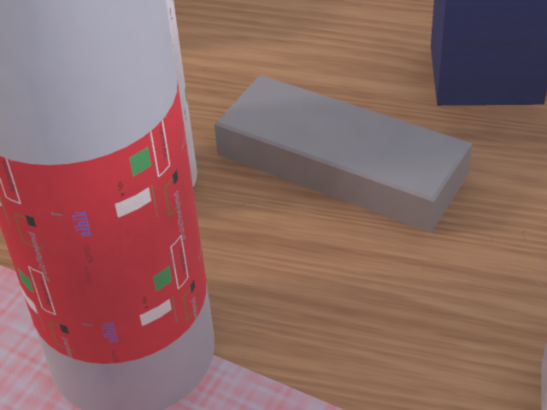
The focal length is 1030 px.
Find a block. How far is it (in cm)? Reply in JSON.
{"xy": [344, 151], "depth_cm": 52.5}
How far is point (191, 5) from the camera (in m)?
0.67
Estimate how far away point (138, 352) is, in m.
0.41
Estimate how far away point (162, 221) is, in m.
0.38
